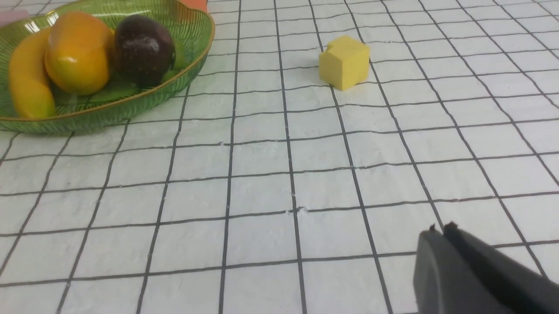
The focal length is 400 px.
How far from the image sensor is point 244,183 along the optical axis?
1.041 feet

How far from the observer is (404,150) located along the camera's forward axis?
336 mm

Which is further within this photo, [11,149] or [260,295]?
[11,149]

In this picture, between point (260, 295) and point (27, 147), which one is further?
point (27, 147)

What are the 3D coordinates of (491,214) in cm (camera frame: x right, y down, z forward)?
(14.4, 3.5, 28.1)

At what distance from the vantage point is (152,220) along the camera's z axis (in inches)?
11.63

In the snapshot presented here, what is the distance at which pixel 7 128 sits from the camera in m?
0.367

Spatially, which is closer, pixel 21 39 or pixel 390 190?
pixel 390 190

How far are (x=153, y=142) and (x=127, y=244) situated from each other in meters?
0.114

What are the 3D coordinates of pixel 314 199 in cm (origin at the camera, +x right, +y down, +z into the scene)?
(2.0, 2.7, 30.1)

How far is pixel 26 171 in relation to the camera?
13.63 inches

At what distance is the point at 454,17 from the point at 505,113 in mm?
213

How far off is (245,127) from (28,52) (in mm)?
244

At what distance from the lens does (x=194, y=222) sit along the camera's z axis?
0.292m

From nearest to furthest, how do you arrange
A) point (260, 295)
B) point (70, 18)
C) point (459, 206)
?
1. point (260, 295)
2. point (459, 206)
3. point (70, 18)

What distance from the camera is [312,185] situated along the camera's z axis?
312mm

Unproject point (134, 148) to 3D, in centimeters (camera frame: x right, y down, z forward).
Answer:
(-13.9, -1.4, 35.9)

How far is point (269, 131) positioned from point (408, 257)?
0.170 metres

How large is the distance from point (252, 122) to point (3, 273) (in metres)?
0.224

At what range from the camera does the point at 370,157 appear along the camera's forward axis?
13.06 inches

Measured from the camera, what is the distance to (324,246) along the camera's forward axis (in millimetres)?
269

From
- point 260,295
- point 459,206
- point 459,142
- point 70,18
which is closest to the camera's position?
point 260,295

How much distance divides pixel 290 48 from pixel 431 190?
26.9 cm
